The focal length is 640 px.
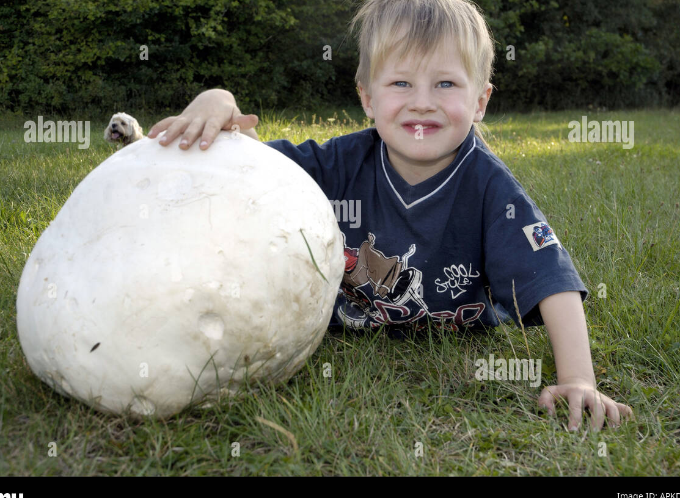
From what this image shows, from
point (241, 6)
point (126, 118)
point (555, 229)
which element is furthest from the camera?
point (241, 6)

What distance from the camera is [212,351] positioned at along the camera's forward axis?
5.49ft

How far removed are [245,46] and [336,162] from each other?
38.5ft

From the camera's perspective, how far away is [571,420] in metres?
1.86

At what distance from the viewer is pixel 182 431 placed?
171cm

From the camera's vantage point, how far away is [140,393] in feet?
5.41

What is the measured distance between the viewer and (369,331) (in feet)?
8.26

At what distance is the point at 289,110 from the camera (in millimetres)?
14605

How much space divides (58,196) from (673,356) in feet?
10.3

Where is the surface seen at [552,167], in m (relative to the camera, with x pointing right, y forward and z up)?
(1.86, 5.62, 0.71)

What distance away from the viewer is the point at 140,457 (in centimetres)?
161

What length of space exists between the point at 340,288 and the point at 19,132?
624 cm

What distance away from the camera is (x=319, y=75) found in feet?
50.8

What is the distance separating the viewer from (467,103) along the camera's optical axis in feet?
7.66

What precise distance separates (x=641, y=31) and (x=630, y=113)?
5881 mm

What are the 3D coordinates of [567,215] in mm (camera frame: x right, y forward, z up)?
(1321, 3746, 194)

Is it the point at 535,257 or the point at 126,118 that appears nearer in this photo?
the point at 535,257

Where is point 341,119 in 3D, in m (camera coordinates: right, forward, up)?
(0.04, 13.92, 2.83)

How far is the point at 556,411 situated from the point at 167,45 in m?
11.6

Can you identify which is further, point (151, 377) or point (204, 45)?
point (204, 45)

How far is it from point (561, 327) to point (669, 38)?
23.4 metres

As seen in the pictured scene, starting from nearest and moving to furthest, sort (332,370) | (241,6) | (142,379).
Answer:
(142,379) < (332,370) < (241,6)

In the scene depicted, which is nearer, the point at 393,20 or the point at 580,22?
the point at 393,20
